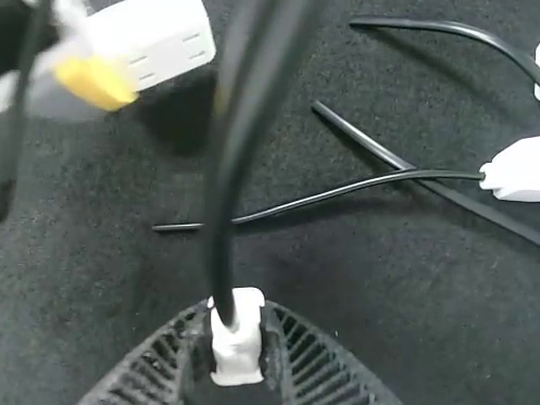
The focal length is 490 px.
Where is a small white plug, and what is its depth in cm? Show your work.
Location: (236, 346)
Opposite edges: (213, 338), (261, 335)
Apparent size = √((261 − 213)² + (338 − 335)²) = 48 px
True size ≈ 1.2 cm
Distance = focal length × true size / apparent size = 490 × 1.2 / 48 = 12.2 cm
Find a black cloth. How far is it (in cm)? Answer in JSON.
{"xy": [469, 320], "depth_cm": 18.6}
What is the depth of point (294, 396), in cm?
9.7
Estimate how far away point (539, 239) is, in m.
0.191
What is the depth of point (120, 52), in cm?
18.2
